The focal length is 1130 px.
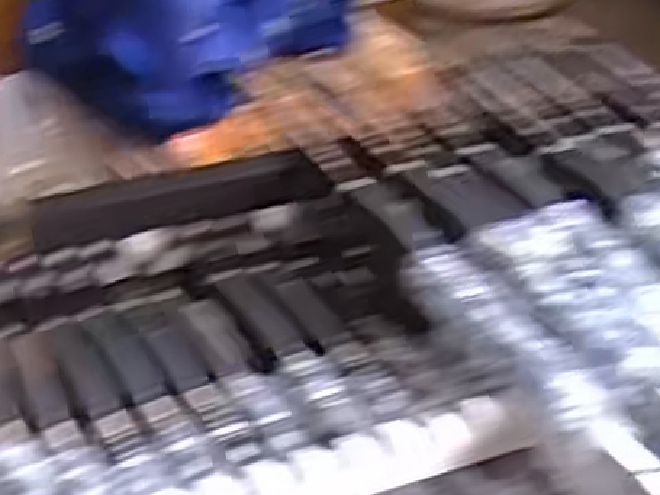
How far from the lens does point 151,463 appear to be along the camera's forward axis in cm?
66.3

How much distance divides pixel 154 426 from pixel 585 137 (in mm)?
442

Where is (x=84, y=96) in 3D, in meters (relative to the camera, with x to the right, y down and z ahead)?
(-0.363, -0.224, 1.649)

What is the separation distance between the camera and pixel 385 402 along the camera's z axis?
72.5 centimetres

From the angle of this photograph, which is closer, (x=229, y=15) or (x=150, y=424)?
(x=150, y=424)

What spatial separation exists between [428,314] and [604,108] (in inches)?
12.65

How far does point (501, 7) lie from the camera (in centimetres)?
290.8

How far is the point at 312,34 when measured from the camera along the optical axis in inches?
77.27

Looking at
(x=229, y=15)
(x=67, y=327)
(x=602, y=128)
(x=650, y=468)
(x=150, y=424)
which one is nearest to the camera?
(x=650, y=468)

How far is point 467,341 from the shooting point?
72.1 cm

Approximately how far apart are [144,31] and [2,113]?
0.266m

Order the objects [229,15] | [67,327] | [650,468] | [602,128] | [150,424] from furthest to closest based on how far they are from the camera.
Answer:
[229,15]
[602,128]
[67,327]
[150,424]
[650,468]

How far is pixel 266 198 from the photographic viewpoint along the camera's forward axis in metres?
0.930

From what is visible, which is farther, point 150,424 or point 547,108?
point 547,108

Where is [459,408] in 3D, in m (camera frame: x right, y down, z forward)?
(0.075, 0.095, 0.681)

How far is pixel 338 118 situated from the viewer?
0.956m

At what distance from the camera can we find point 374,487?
0.637 metres

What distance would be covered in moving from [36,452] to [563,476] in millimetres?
305

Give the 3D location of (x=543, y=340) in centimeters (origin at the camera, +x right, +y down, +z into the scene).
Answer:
(12.7, 5.6, 70.1)

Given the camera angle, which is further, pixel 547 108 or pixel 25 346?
pixel 547 108

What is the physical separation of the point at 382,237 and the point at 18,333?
274 mm

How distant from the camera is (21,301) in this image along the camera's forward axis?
2.614 ft

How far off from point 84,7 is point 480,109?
31.21 inches
